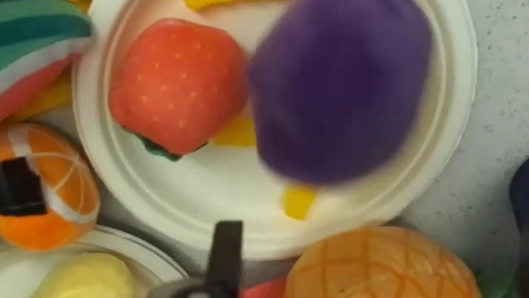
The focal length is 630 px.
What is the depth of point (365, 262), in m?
0.279
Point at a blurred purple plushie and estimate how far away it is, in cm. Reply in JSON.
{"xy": [341, 80], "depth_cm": 24.9}
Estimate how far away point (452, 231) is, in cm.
34.9
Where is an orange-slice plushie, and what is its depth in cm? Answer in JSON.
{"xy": [70, 184], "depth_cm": 26.4}
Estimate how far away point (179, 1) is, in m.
0.258
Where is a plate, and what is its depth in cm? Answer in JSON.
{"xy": [222, 197], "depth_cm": 31.6}
